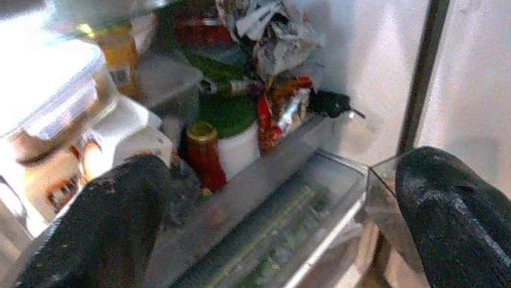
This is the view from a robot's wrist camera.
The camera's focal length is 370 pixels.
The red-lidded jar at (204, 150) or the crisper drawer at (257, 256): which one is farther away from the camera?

the crisper drawer

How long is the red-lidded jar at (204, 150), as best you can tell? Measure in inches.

3.6 in

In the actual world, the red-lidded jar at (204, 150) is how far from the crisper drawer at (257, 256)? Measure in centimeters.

19.2 cm

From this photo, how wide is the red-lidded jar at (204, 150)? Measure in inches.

1.6 in

